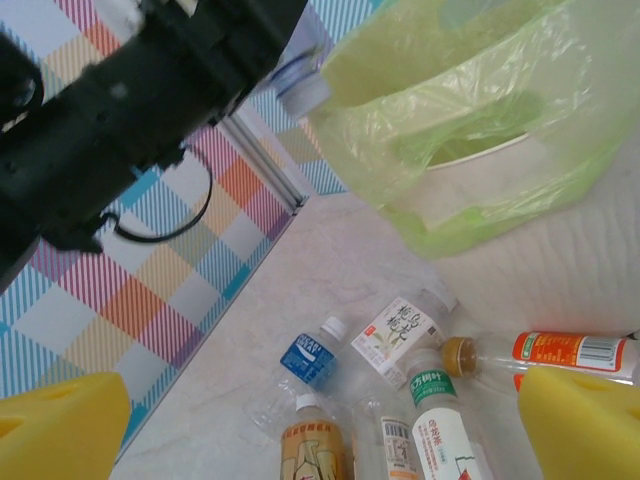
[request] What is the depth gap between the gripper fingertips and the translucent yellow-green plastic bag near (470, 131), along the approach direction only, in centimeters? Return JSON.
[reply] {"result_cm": 15}
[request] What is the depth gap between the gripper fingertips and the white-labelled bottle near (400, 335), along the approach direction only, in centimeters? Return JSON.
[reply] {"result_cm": 27}
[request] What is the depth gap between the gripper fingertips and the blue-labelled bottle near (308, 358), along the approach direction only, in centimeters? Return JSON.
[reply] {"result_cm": 29}
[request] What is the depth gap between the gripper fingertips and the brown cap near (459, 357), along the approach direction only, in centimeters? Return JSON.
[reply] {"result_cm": 22}
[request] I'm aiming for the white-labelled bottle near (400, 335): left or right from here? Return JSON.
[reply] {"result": "right"}
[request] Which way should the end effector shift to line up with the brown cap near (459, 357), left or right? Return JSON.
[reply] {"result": "right"}
